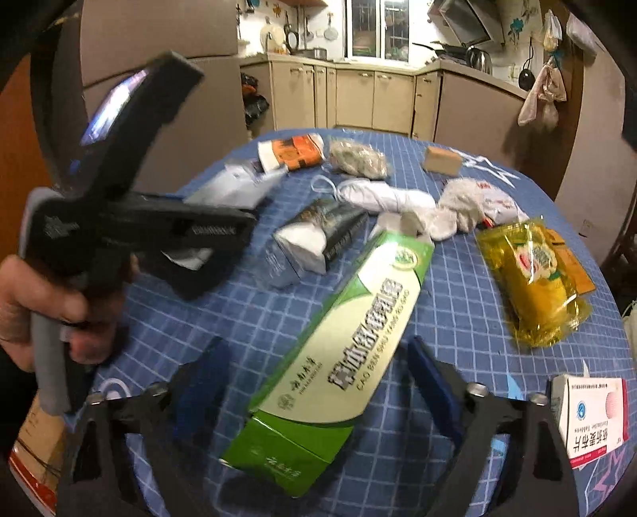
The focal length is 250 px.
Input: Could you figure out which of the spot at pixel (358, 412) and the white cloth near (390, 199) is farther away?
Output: It's the white cloth near (390, 199).
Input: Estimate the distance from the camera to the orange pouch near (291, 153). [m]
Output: It's 0.281 m away.
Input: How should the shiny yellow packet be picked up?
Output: Gently by its edges, without squeezing hard.
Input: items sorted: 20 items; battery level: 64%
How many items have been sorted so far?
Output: So far, 20 items have been sorted.
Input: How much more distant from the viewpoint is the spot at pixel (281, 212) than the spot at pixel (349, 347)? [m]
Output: Estimated 0.113 m.
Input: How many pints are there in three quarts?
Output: There are six pints in three quarts.
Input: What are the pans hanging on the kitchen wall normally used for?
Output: Cooking or frying food.
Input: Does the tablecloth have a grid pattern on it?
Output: Yes, thin light lines on blue.
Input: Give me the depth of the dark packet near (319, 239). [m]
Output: 0.162 m.
